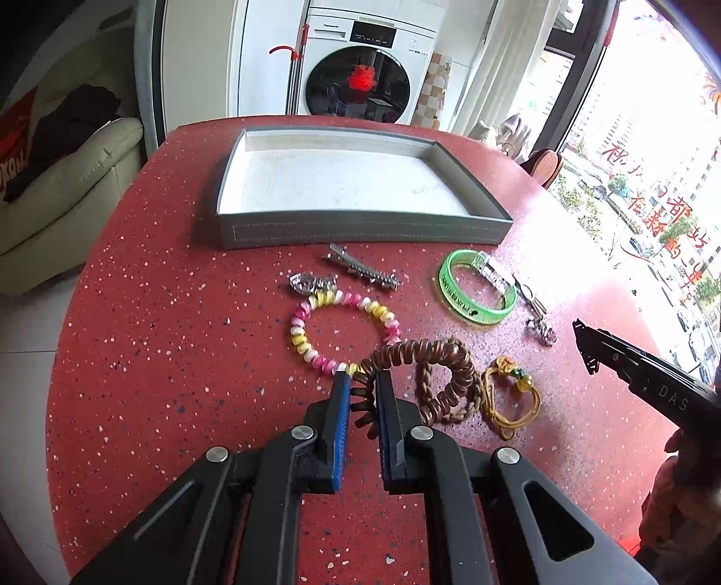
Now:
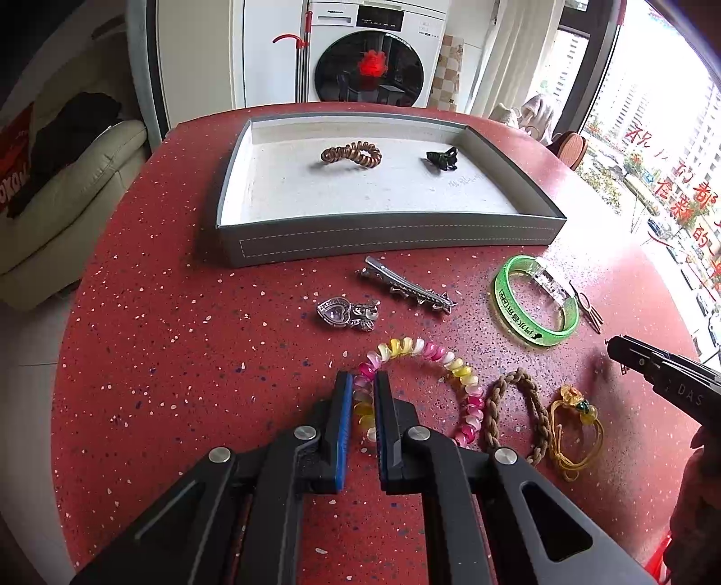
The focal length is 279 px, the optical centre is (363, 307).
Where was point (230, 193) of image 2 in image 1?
[227, 189]
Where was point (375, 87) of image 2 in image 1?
[364, 101]
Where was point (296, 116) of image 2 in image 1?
[286, 128]
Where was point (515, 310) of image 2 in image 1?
[454, 291]
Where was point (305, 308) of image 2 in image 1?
[280, 281]
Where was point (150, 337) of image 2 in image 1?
[153, 299]
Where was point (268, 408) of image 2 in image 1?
[246, 352]
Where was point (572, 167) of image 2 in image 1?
[546, 183]
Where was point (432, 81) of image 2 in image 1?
[418, 98]
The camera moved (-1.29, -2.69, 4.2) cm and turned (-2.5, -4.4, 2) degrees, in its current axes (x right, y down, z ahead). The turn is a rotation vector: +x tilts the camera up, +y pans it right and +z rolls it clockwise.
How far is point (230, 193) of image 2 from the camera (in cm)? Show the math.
In image 1: (227, 189)
Lens distortion: too large to triangulate
Estimated depth ≈ 17.9 cm
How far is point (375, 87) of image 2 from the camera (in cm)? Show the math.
In image 1: (364, 101)
Lens distortion: too large to triangulate
Estimated depth ≈ 96.5 cm
